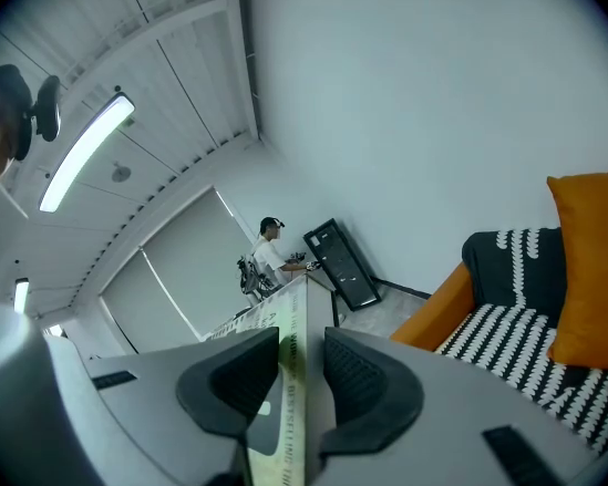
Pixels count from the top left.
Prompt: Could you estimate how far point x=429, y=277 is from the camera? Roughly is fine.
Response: roughly 1.0 meters

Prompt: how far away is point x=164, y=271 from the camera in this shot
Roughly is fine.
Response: roughly 2.2 meters

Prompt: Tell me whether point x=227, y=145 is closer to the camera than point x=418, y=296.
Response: no

